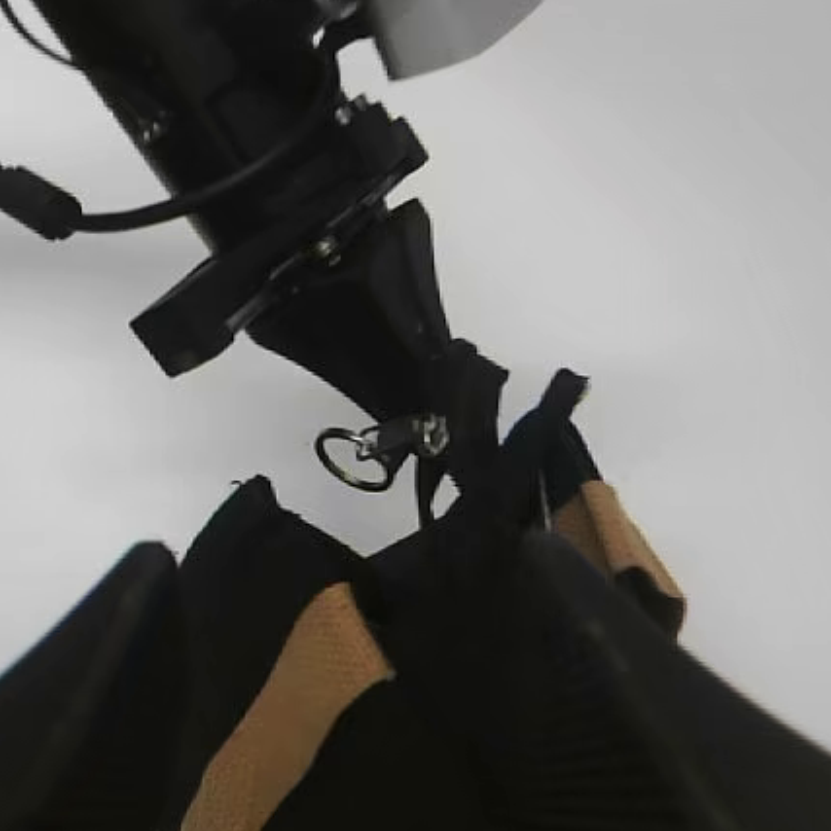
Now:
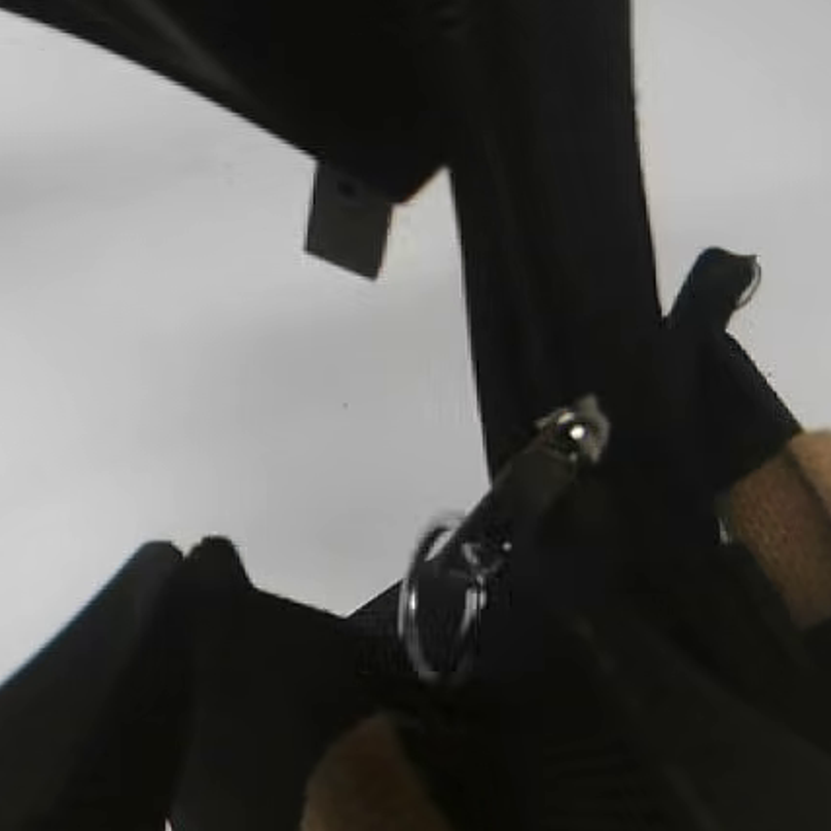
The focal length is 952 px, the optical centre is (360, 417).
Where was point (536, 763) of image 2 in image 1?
on the gripper
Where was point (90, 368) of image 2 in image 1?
[128, 379]
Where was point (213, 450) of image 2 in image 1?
[213, 456]
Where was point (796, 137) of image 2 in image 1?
[690, 306]
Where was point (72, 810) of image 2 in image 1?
on the gripper
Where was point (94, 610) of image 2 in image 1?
on the gripper
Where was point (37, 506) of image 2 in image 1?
[72, 474]
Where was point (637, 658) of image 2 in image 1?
on the gripper
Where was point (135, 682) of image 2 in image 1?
on the gripper
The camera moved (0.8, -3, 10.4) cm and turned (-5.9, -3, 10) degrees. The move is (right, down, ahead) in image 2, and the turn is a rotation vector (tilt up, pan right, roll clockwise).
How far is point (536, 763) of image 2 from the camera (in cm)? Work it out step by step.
In image 1: it moves with the camera, so can't triangulate
Estimated depth ≈ 10.5 cm
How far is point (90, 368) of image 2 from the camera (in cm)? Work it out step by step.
In image 1: (128, 379)
Lens distortion: small
With the camera's turn undone = (128, 379) rotated by (5.9, 3, -10) degrees = (167, 318)
Disparity in x = 167 - 90 = 77 px
Pixels from centre = 167 - 360 = -193 px
Depth = (focal length · move right - pixels from centre · move ahead) / disparity = (952 · 0.8 - (-193) · 10.4) / 77 = (761.6 - (-2007.2)) / 77 = 2768.8 / 77 = 36.0 cm
